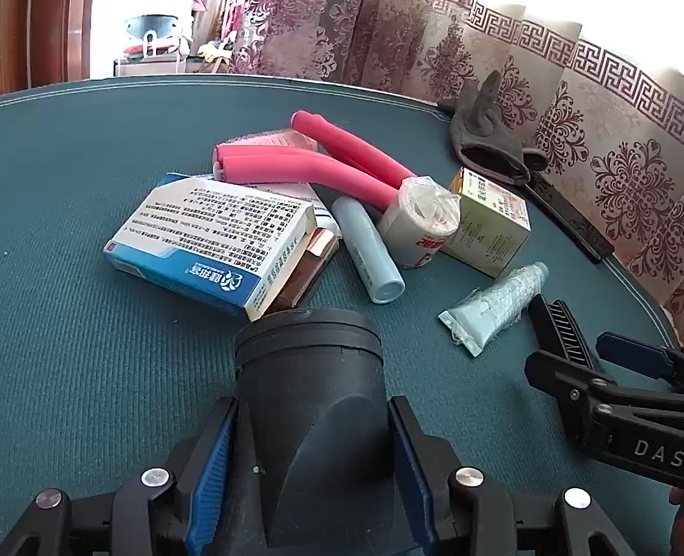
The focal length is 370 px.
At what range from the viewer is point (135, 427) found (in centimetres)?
11.0

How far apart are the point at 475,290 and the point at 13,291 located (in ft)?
0.844

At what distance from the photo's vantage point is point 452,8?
447mm

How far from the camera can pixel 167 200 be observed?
0.159 meters

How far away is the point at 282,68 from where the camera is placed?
45.1 cm

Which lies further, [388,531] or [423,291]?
[423,291]

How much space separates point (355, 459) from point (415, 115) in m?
0.454

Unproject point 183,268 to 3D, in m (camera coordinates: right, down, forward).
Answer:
(-0.061, -0.004, 0.135)

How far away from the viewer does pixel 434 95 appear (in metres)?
0.552

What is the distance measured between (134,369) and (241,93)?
0.329m

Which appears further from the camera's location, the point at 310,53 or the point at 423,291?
the point at 310,53

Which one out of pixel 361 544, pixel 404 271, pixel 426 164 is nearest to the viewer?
pixel 361 544

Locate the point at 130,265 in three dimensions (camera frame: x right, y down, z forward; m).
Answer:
(-0.090, -0.007, 0.143)

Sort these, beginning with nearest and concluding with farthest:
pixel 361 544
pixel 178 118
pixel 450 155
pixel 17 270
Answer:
pixel 361 544, pixel 17 270, pixel 178 118, pixel 450 155

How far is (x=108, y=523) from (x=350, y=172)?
0.198 meters

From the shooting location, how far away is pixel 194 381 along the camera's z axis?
0.131m

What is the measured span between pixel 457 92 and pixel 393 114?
256mm

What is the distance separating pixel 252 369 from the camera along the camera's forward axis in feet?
0.331

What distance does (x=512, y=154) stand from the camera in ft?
1.202

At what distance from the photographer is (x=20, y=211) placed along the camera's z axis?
16.3cm

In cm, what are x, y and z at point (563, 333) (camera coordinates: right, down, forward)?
(13.1, 3.0, 19.1)

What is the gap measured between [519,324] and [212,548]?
201mm

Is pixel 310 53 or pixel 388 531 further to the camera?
pixel 310 53
